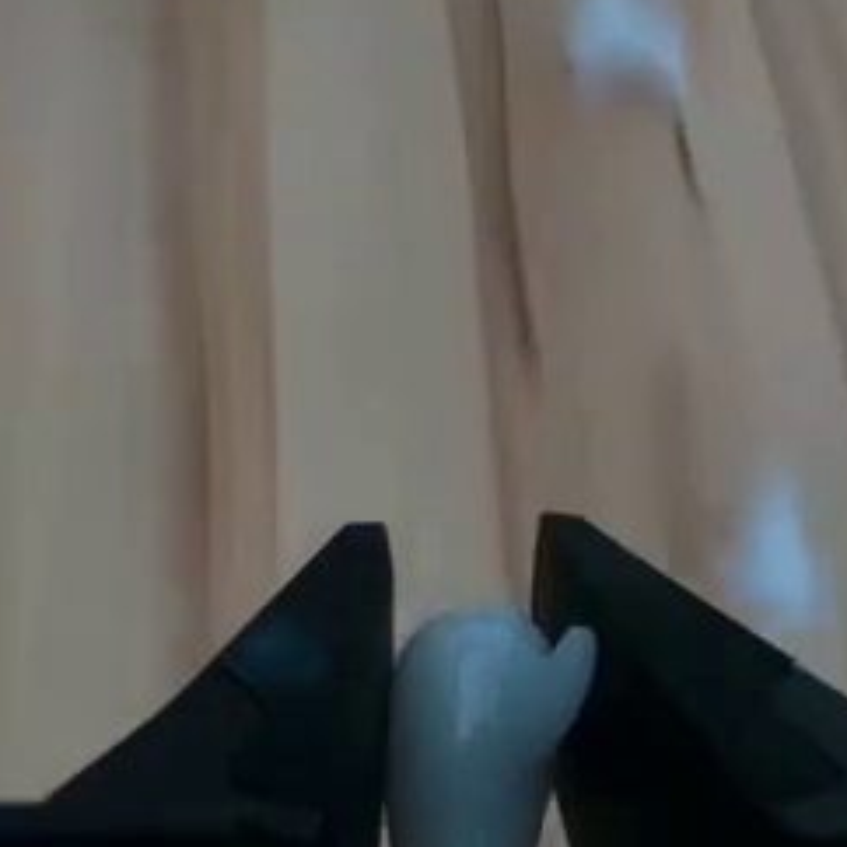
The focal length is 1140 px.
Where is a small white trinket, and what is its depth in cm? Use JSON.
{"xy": [474, 785], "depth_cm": 8.8}
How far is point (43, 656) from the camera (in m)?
0.213
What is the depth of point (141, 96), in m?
0.268
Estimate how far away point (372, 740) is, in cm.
8.7
